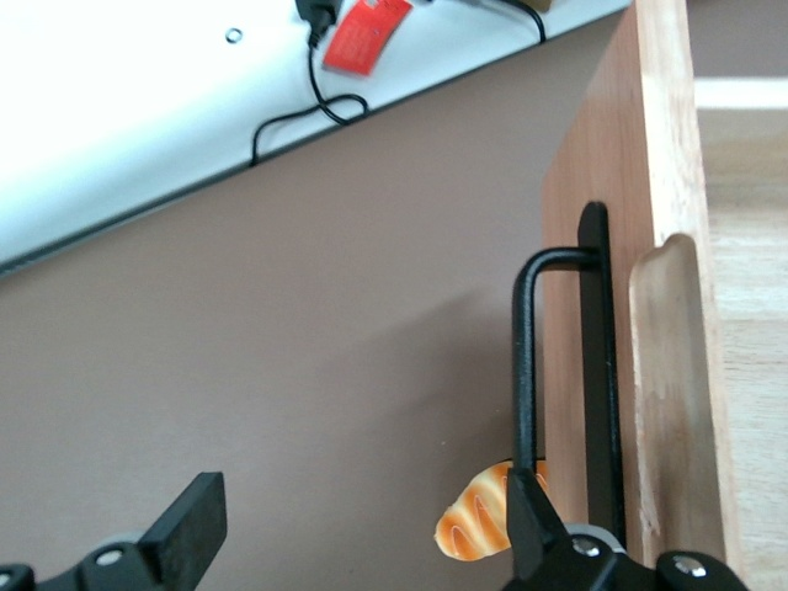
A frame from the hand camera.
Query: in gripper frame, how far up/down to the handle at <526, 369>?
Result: 2.3 cm up
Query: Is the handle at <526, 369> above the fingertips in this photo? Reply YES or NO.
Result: YES
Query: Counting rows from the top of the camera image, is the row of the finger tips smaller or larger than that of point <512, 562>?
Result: smaller
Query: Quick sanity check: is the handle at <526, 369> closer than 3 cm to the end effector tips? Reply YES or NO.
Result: NO
